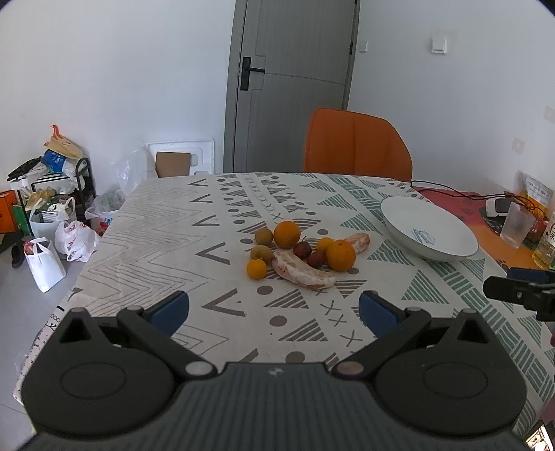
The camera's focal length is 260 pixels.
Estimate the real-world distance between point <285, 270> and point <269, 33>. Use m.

roughly 1.70 m

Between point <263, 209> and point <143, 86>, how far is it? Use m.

roughly 1.51 m

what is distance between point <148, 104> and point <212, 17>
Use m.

roughly 0.71 m

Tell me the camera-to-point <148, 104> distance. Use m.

roughly 1.40 m

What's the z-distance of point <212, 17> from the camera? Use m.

roughly 1.18 m

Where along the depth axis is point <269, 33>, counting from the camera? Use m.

roughly 1.33 m

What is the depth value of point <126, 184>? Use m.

roughly 1.43 m

